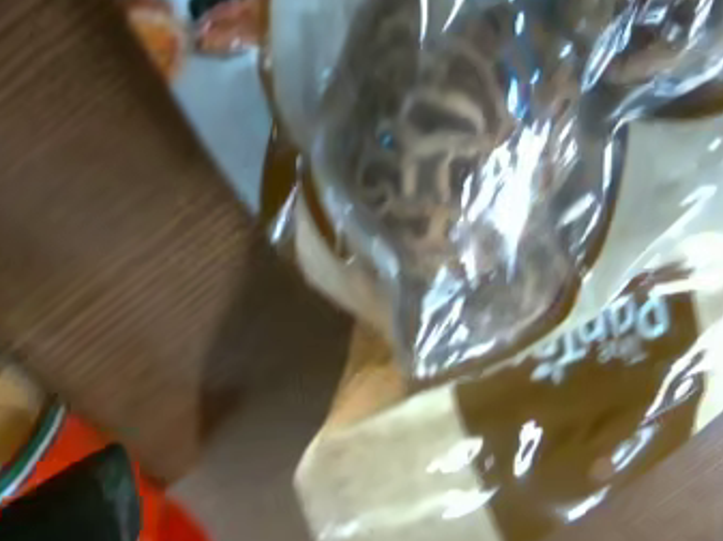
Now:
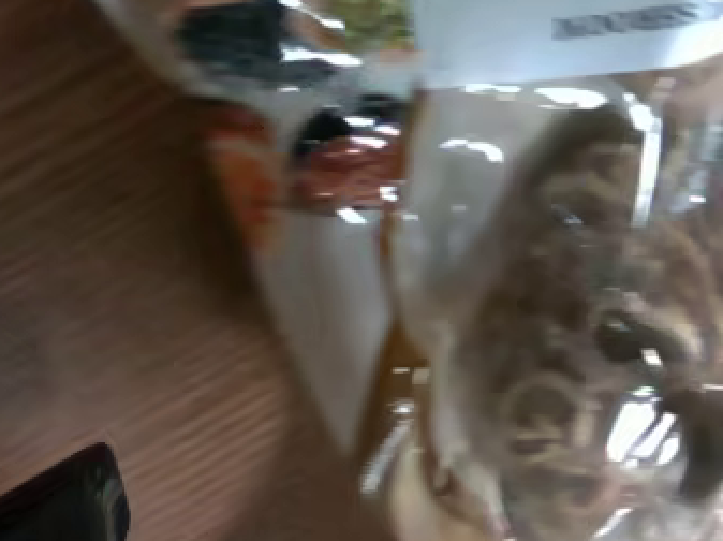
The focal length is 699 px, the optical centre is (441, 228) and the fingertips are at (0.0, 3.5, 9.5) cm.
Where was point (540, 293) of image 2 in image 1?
[378, 100]
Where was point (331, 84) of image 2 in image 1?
out of view
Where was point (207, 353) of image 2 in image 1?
[182, 186]
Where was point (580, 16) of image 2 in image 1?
out of view
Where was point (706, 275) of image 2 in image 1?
[489, 73]
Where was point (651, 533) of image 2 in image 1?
[486, 262]
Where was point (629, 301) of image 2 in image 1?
[427, 94]
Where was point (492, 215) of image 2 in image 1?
[342, 48]
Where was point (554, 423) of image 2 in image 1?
[389, 182]
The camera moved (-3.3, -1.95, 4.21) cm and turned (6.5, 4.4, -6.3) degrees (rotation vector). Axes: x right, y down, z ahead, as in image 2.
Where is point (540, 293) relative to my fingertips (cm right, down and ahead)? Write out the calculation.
Match in image 1: (378, 100)
Lens distortion: small
With the camera's turn undone = (378, 100) rotated by (-6.5, -4.4, 6.3) degrees = (335, 171)
Parallax in x = 335 − 540 = -205 px
Pixels from centre = 335 − 441 = -106 px
Depth = (focal length × move right − pixels from centre × move ahead) / parallax = (699 × (-3.3) − (-106) × 4.21) / (-205) = (-2306.7 − (-446.26)) / (-205) = -1860.44 / (-205) = 9.1 cm
Right of the camera = (x − centre x) × depth / focal length = (540 − 441) × 9.1 / 699 = 1.3 cm
Down from the camera = (y − centre y) × depth / focal length = (293 − 228) × 9.1 / 699 = 0.8 cm
From the fingertips = (right, down, depth) − fingertips = (1.3, 0.8, 9.1) − (0.0, 3.5, 9.5) = (1.3, -2.7, -0.4) cm
Is that point where the fingertips would close? no
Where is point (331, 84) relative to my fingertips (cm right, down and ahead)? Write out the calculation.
Match in image 1: out of view, so can't triangulate
Estimated depth ≈ 7.8 cm
Right of the camera = (x − centre x) × depth / focal length = (331 − 441) × 7.8 / 699 = -1.2 cm
Down from the camera = (y − centre y) × depth / focal length = (84 − 228) × 7.8 / 699 = -1.6 cm
From the fingertips = (right, down, depth) − fingertips = (-1.2, -1.6, 7.8) − (0.0, 3.5, 9.5) = (-1.2, -5.1, -1.7) cm
Is that point where the fingertips would close? no
